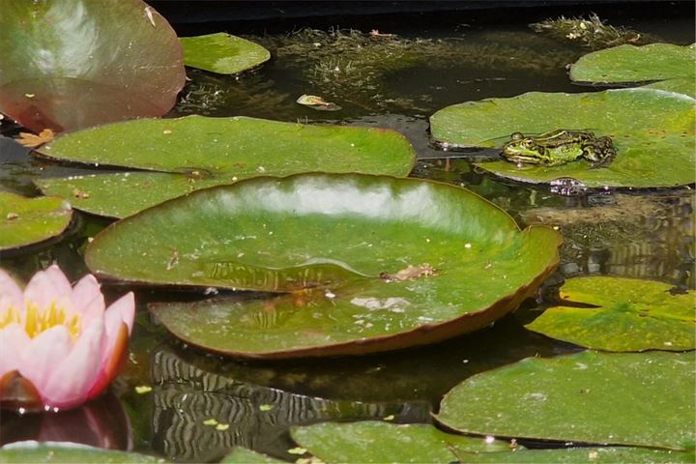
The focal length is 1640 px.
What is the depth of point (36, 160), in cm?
100.4
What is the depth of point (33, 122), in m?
1.066
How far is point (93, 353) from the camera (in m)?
0.721
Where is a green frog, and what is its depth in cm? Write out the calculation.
Location: (560, 148)
Endpoints: (503, 148), (615, 150)
Size in pixels = √((615 − 503)² + (150 − 148)²) = 112 px
Physical size ≈ 7.0 cm
Distance from the camera = focal length × physical size / size in pixels = 1640 × 7.0 / 112 = 102.5 cm
